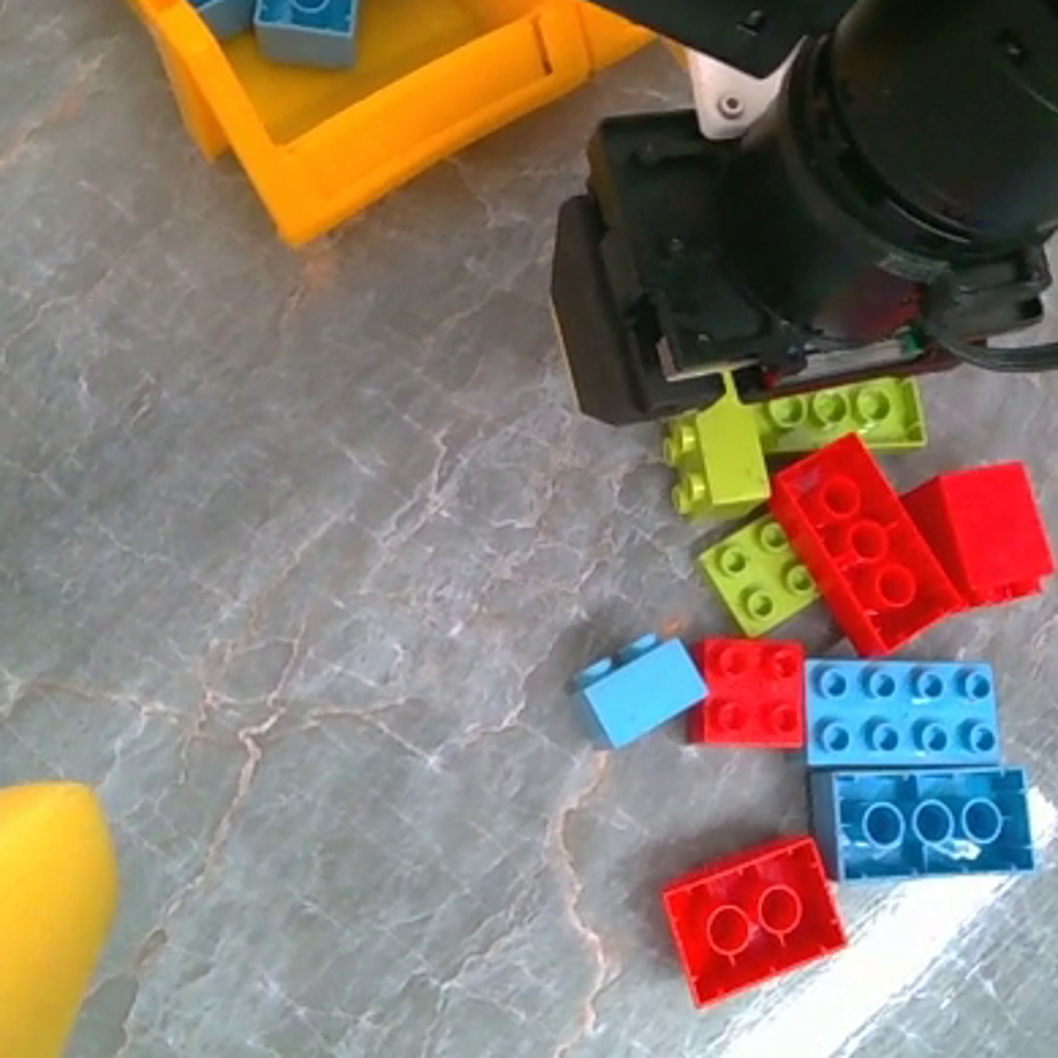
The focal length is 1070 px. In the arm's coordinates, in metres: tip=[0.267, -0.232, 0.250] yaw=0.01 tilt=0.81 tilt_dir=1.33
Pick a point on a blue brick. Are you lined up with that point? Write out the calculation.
Blue brick: pixel (926, 820)
Going straight down, the gripper lands at: (454, 813)
Gap right in the picture ≈ 0.142 m
Gap up in the picture ≈ -0.003 m
Picture right, in the arm's axes = (cos(yaw), sin(yaw)) = (cos(0.01), sin(0.01)) = (1.000, 0.010)
Picture up, in the arm's axes = (-sin(yaw), cos(yaw)) = (-0.010, 1.000)
Move = gap right · picture right + gap up · picture up = 0.142 · (1.000, 0.010) + (-0.003) · (-0.010, 1.000) = (0.142, -0.002) m
New position = tip + move = (0.267, -0.232) + (0.142, -0.002) = (0.409, -0.234) m
Length of the move = √(0.142² + (-0.002)²) = 0.142 m
Lined up (within 0.02 m)? 0.142 ≥ 0.02, so no
